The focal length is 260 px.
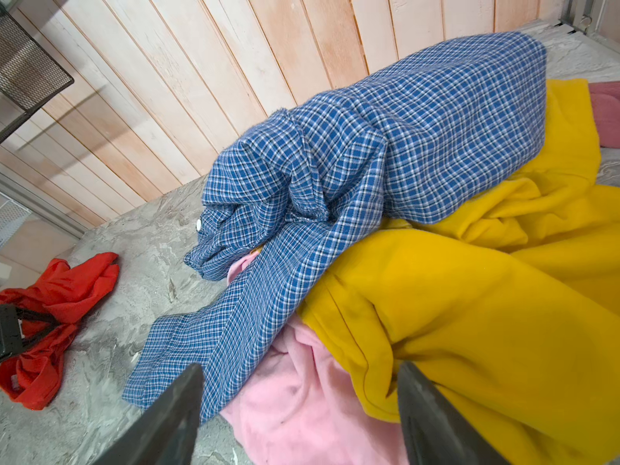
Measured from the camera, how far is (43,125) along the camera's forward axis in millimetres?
541

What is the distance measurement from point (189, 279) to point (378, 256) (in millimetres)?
321

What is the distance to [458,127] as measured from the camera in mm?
169

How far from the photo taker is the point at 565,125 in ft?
0.70

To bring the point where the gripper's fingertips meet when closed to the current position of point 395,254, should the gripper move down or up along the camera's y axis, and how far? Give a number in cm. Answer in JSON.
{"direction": "up", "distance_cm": 3.6}

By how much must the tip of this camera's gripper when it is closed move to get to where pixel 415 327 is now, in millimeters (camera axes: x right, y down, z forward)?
(68, 4, 64)

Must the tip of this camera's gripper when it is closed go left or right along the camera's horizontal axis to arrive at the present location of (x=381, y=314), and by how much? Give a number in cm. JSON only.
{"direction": "right", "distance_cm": 5.0}

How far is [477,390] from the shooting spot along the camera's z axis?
0.448ft

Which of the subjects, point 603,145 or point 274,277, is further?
point 603,145

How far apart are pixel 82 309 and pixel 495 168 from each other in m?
0.60

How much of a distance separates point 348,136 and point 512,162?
114mm

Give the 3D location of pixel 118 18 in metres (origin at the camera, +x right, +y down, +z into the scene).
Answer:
(-0.312, -0.328, 0.405)

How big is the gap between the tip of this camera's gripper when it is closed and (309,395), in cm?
12.7

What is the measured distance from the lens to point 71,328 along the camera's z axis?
430 millimetres

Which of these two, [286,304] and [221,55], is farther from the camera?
[221,55]

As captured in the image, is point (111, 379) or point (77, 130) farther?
point (77, 130)

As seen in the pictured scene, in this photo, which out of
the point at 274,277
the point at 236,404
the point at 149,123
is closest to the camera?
the point at 274,277

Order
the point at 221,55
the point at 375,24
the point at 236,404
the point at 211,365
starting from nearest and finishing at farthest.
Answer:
the point at 236,404, the point at 211,365, the point at 375,24, the point at 221,55

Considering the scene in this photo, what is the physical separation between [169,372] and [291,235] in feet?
0.68

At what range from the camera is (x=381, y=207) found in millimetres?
156

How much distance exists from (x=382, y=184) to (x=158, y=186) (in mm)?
661

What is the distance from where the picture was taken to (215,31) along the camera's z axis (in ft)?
1.36

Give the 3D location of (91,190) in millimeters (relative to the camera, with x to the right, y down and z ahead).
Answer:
(-584, -106, 668)

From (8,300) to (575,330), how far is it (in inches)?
25.54

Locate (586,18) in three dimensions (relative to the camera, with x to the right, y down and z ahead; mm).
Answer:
(373, -271, 367)

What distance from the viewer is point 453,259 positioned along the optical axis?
0.15 meters

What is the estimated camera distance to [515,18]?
0.39m
